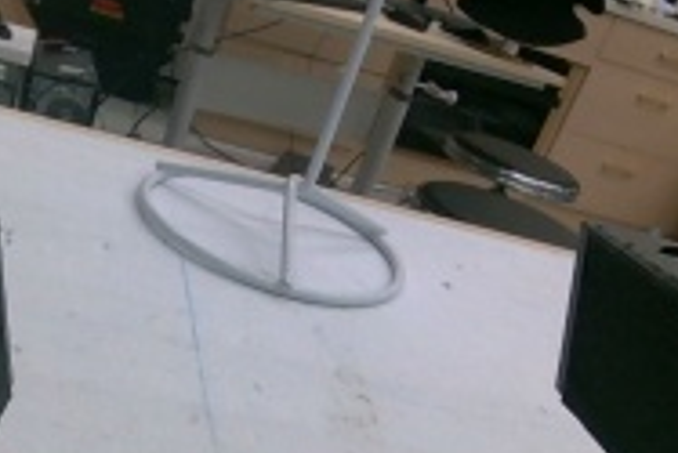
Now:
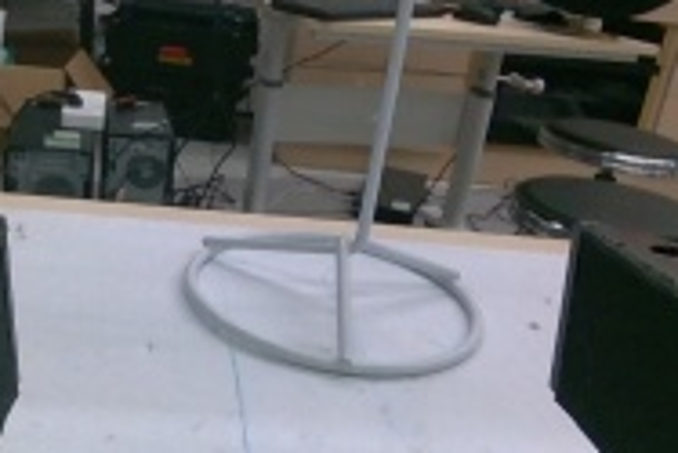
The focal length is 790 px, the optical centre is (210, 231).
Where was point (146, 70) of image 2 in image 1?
[76, 18]
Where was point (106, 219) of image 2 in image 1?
[62, 132]
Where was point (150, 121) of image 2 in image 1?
[77, 67]
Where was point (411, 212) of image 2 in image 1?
hidden
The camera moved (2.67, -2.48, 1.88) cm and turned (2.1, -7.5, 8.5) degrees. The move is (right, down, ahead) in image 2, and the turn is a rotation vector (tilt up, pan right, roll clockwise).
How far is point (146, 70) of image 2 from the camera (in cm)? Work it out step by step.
Match in image 1: (76, 18)
Lens distortion: small
With the camera's turn undone = (76, 18) rotated by (-2.1, 7.5, -8.5) degrees = (154, 66)
Parallax in x = 154 − 146 = 8 px, too small to triangulate
Depth ≈ 283.7 cm
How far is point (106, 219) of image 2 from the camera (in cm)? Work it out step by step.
Match in image 1: (62, 132)
Lens distortion: small
With the camera's turn undone = (62, 132) rotated by (-2.1, 7.5, -8.5) degrees = (156, 178)
Parallax in x = 156 − 106 = 50 px
Pixels from centre = 156 − 210 = -54 px
Depth = (focal length × move right − pixels from centre × move ahead) ÷ parallax = (790 × 2.67 − (-54) × 1.88) ÷ 50 = (2109.3 − (-101.52)) ÷ 50 = 2210.82 ÷ 50 = 44.2 cm
